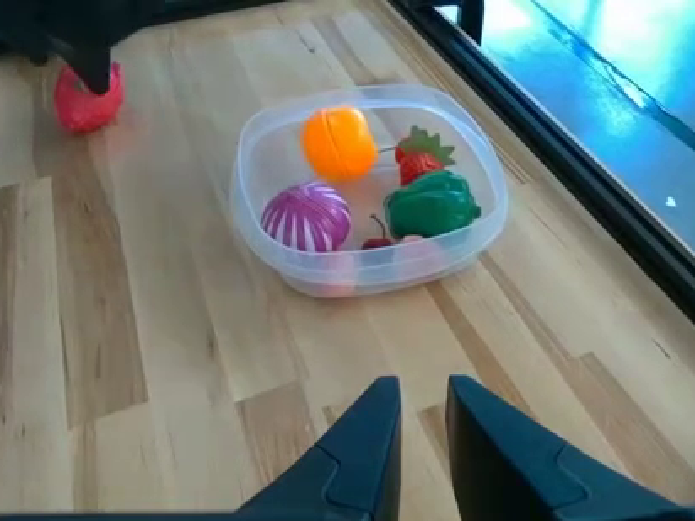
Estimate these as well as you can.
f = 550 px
Which side of the red fruit at [88, 110] needs a block so the green pepper at [432, 209] can't slide sideways into it, left or right, from the camera's view?
(A) left (B) right
Answer:
(B)
Sweeping the green pepper at [432, 209] closer to the red fruit at [88, 110]: fingers go on which side of the green pepper at [432, 209], right or left, in the camera view?
(A) left (B) right
Answer:
(B)
